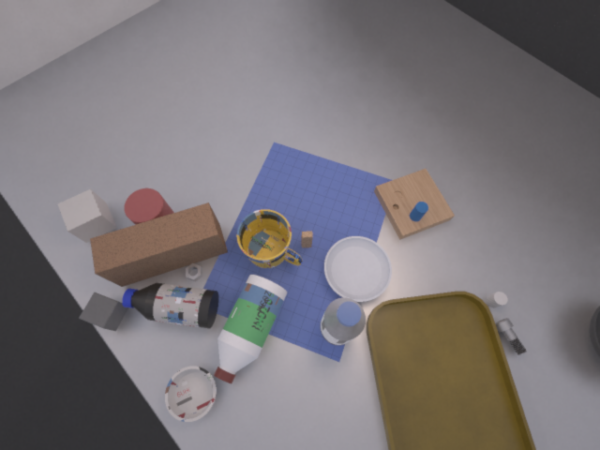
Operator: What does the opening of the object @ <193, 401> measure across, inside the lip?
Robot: 6.7 cm
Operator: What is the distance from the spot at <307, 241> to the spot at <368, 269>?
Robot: 11.9 cm
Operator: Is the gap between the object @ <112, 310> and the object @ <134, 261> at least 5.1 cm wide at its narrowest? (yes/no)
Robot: no
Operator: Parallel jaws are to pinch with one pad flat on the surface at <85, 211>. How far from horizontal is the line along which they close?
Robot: 90°
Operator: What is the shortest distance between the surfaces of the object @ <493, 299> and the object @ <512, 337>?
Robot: 2.0 cm
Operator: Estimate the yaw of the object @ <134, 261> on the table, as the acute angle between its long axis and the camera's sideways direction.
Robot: 20°
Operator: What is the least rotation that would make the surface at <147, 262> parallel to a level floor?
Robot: 90°
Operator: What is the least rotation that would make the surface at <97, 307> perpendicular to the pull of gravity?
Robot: 0°
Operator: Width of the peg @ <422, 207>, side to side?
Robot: 2.2 cm
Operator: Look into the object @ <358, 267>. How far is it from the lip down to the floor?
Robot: 1.6 cm
